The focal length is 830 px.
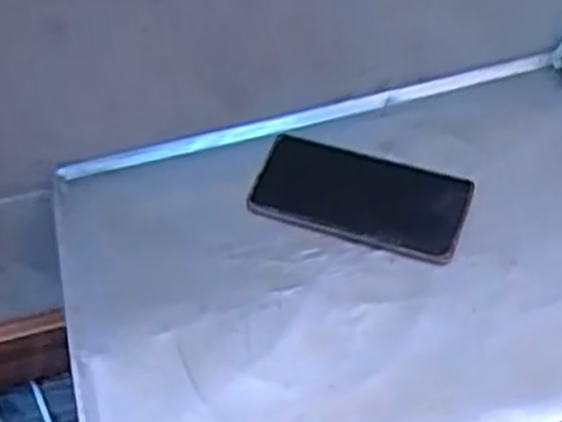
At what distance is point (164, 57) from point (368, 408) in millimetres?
309

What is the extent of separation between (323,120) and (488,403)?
274mm

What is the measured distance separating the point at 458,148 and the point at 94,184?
293mm

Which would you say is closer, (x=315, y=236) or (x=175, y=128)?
(x=315, y=236)

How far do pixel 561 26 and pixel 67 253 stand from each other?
16.69 inches

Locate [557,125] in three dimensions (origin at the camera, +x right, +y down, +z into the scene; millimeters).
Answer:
(216, -67, 649)

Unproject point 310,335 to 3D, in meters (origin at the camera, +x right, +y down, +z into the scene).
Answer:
(0.020, 0.087, 0.575)

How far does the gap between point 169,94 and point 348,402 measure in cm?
29.0

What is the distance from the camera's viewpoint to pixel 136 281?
0.611 metres

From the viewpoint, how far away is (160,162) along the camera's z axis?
0.682m

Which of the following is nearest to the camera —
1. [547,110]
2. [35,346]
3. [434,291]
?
[434,291]

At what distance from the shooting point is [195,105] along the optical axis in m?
0.684

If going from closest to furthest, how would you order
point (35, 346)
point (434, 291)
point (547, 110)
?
point (434, 291)
point (547, 110)
point (35, 346)

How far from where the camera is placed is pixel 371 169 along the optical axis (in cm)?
65.1

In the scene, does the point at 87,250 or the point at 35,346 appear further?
the point at 35,346

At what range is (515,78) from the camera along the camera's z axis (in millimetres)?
689

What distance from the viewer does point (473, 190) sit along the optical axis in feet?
2.037

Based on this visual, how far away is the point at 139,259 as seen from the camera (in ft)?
2.046

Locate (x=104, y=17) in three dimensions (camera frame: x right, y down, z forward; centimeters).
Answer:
(-12.8, -14.0, 62.4)

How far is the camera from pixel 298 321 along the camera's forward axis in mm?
581

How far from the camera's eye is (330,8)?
645 mm

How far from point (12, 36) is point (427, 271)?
34.5cm

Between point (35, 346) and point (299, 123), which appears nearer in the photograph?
point (299, 123)
